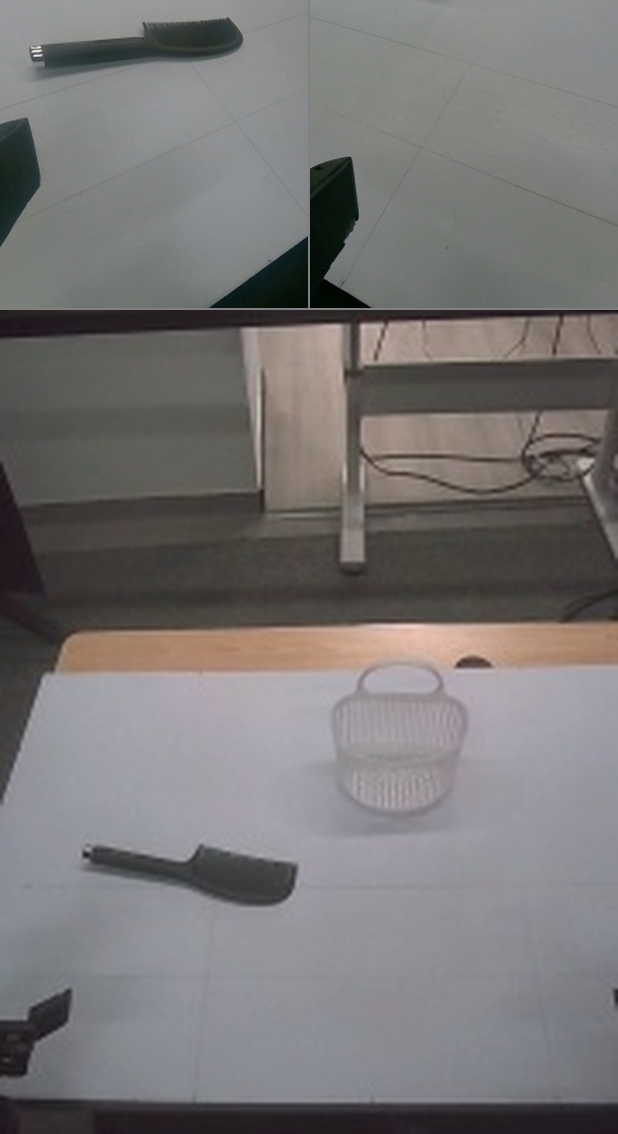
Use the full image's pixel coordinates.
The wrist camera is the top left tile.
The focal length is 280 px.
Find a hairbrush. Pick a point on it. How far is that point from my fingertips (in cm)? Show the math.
Where the fingertips would meet: pixel (170, 142), depth ≈ 10.8 cm
Hairbrush: pixel (143, 43), depth ≈ 26.2 cm
Ahead = object depth - fingertip depth = 26.2 - 10.8 = 15.4 cm
Right of the fingertips ≈ -1.9 cm
Down from the fingertips ≈ -10.0 cm
Distance = sqrt(ahead^2 + right^2 + down^2) = sqrt(15.4^2 + (-1.9)^2 + (-10.0)^2) = 18.5 cm
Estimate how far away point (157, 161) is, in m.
0.221
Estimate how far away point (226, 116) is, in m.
0.252
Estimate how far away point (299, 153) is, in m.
0.244
